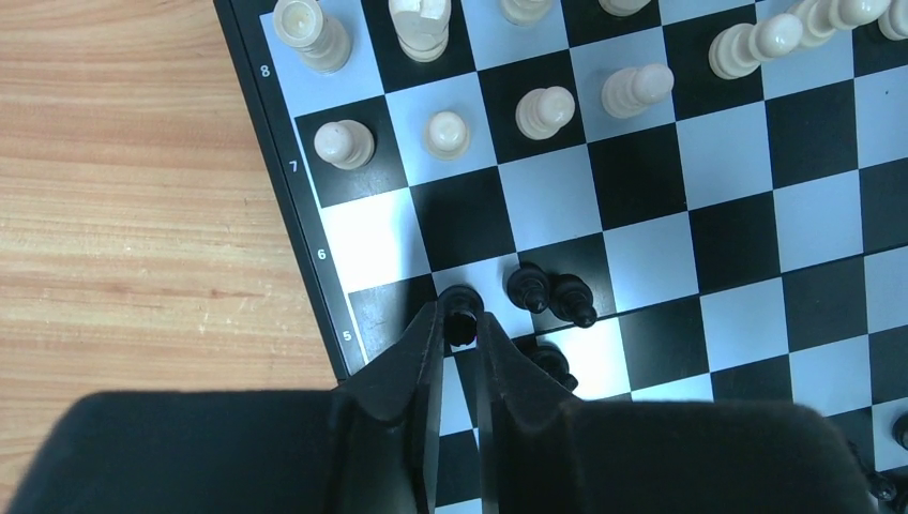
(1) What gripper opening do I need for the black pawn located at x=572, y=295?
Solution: 1.4 centimetres
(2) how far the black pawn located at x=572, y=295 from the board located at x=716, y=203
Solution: 6.2 centimetres
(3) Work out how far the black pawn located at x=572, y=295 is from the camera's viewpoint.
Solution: 16.2 centimetres
